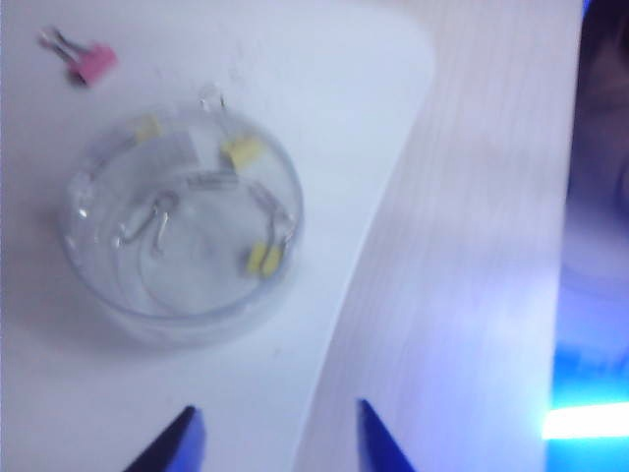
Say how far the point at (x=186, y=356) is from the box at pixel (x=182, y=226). 7.1 centimeters
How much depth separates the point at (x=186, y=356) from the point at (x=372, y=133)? 5.7 centimeters
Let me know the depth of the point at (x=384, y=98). 29.4 centimeters
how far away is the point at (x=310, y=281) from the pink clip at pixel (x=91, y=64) 18.7 centimeters
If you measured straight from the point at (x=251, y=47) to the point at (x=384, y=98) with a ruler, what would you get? 9.5 centimeters
